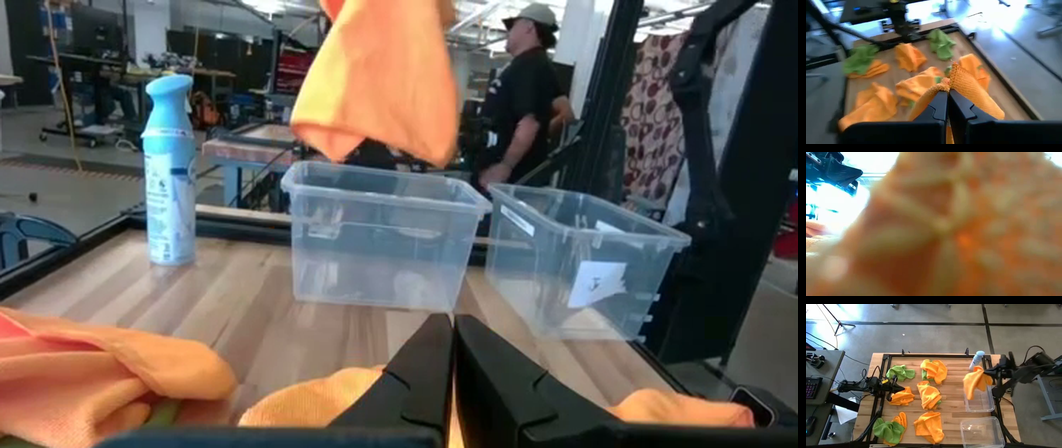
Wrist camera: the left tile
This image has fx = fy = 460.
length the white-and-blue spray bottle at (170, 168) please
A rough figure will do.
241 millimeters
Can I get the width of the white-and-blue spray bottle at (170, 168)? A rough figure will do.
57 millimeters
